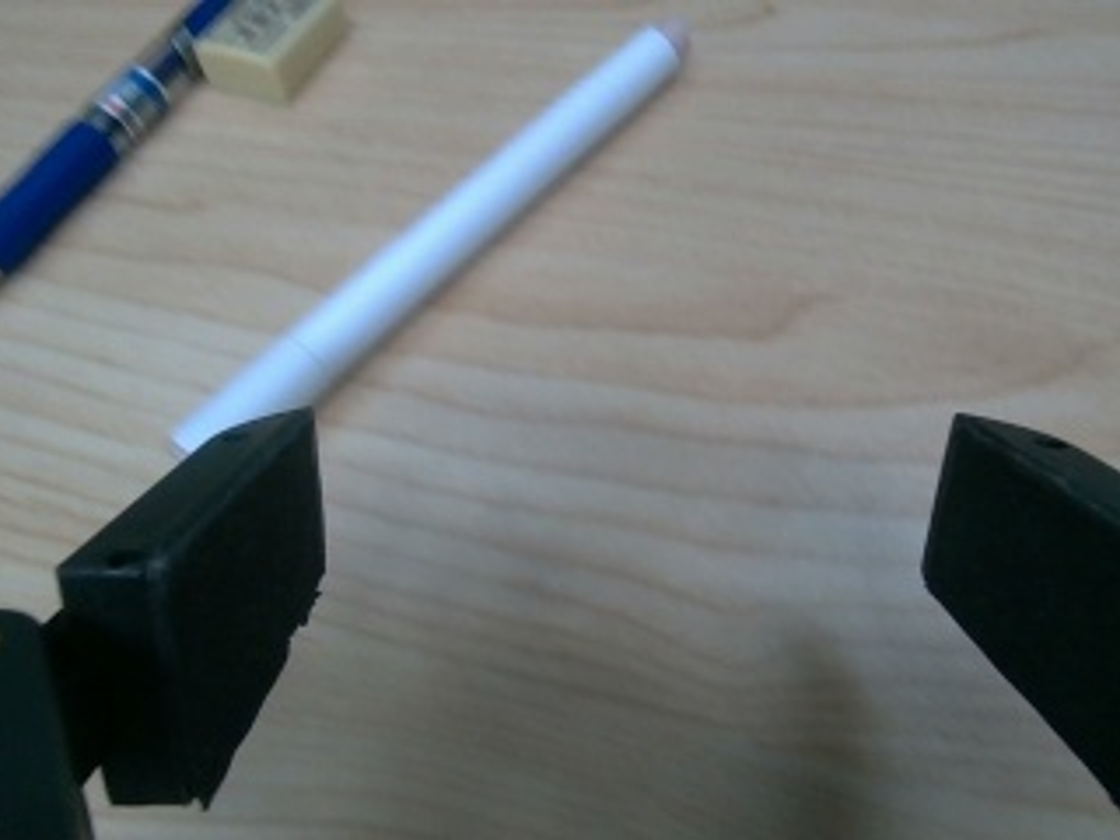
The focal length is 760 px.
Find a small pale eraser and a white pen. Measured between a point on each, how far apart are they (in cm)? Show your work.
Small pale eraser: pixel (264, 47), depth ≈ 17.8 cm
White pen: pixel (341, 330), depth ≈ 13.8 cm
Offset in the image plane ≈ 7.8 cm
Depth offset = 17.8 - 13.8 = 4.0 cm
Total distance = √(offset in the image plane² + depth offset²) = √(7.8² + 4.0²) = 8.8 cm
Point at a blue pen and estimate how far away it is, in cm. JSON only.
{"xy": [5, 232], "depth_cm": 15.7}
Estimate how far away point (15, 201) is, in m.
0.159
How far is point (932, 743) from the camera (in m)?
0.109
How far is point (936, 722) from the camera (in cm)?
11.0
